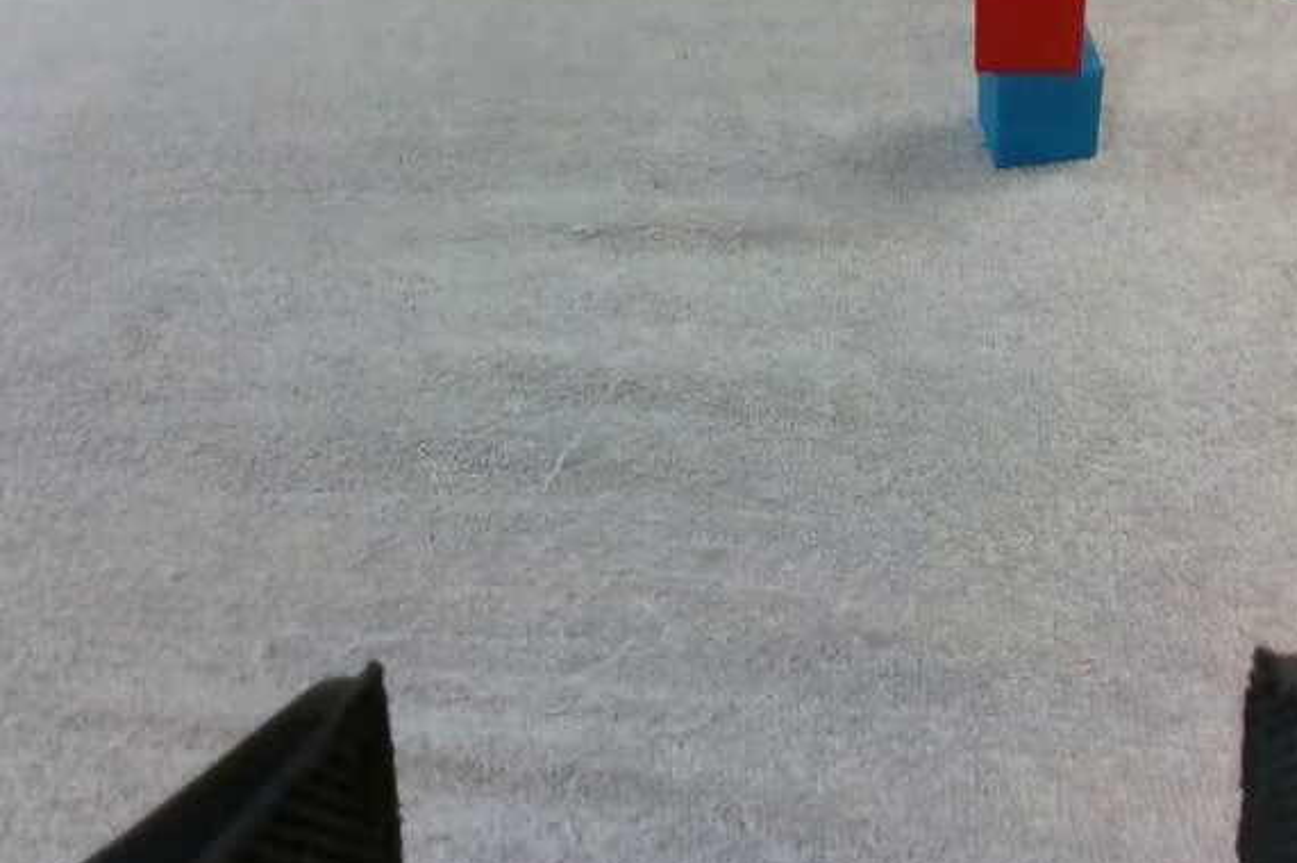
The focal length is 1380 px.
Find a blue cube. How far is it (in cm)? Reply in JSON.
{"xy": [1036, 116], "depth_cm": 52.0}
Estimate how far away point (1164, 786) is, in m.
0.34
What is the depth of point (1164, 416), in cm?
43.1
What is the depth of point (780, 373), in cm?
46.1
